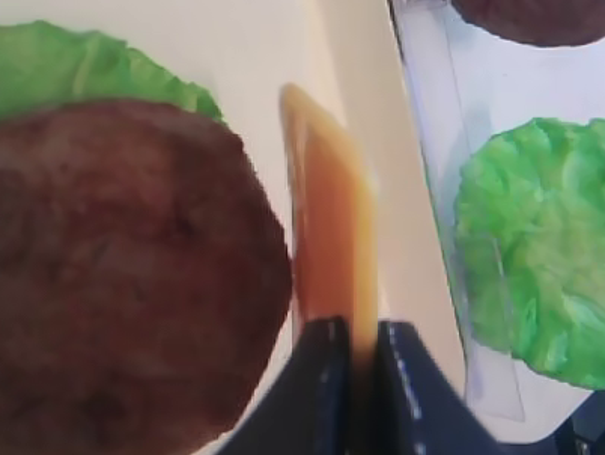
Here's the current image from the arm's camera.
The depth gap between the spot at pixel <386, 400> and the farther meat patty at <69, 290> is 6.6 centimeters.
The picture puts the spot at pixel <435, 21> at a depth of 28.7 centimeters.
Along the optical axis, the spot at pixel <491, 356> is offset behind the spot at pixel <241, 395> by 10.8 centimeters.
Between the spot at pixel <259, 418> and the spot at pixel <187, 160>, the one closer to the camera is the spot at pixel <259, 418>.
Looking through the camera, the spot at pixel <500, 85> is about 32.1 centimeters away.
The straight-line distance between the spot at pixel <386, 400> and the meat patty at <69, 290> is 9.0 centimeters.
